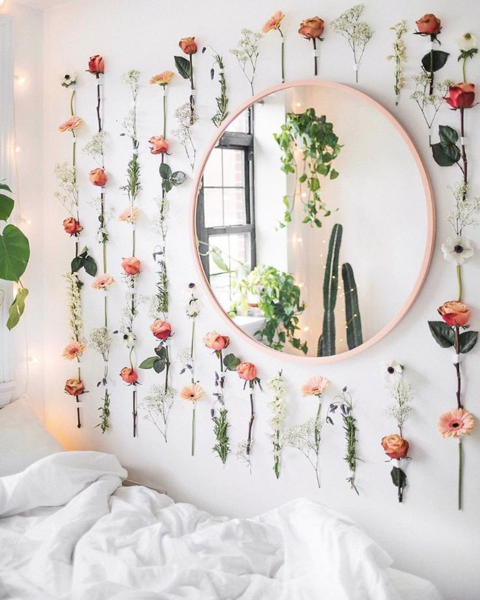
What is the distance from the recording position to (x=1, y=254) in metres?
2.61

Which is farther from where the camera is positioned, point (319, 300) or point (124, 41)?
point (124, 41)

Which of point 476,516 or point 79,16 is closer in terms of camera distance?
point 476,516

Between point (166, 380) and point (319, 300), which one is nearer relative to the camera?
point (319, 300)

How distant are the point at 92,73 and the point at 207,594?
6.86 ft

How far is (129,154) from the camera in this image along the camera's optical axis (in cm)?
273

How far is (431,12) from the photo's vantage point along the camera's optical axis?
78.8 inches

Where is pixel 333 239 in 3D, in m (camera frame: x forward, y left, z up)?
(2.19, -0.31, 0.20)

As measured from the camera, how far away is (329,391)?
2277 mm

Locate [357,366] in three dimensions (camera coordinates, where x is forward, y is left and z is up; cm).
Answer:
(221, -39, -22)

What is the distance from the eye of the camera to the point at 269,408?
2.42 m

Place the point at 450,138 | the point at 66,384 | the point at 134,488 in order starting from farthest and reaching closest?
the point at 66,384 > the point at 134,488 > the point at 450,138

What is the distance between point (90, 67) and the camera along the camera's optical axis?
279 centimetres

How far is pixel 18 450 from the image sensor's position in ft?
8.61

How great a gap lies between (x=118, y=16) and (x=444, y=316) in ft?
5.93

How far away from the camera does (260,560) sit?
1.99m

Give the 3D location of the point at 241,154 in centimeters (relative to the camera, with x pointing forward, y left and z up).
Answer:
(236, -1, 51)

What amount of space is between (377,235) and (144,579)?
124 centimetres

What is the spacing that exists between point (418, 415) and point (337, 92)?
1064 millimetres

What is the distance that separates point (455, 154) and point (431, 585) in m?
1.26

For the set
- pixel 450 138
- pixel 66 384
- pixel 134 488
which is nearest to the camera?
pixel 450 138

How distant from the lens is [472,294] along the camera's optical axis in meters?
1.99

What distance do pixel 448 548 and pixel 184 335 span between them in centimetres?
121
